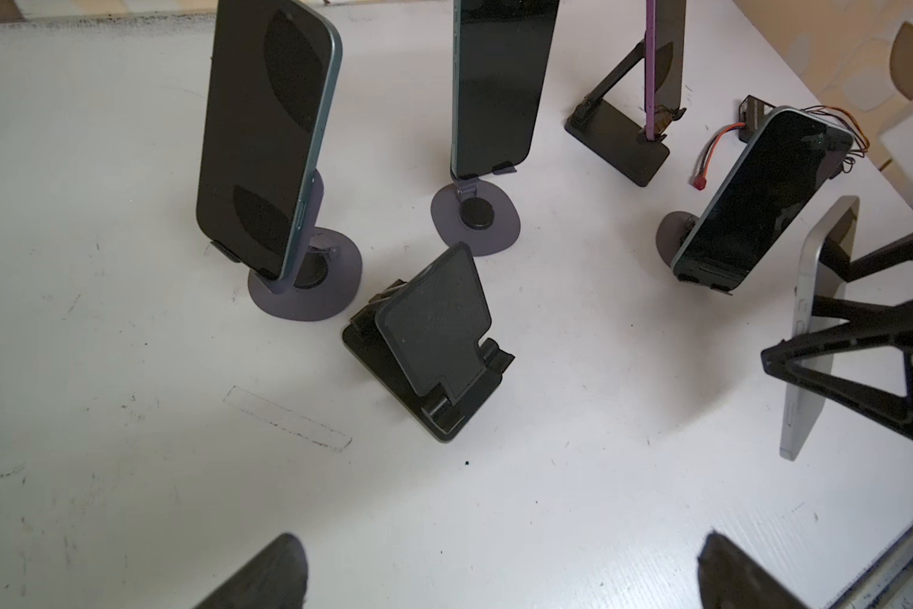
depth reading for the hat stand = hat stand not found
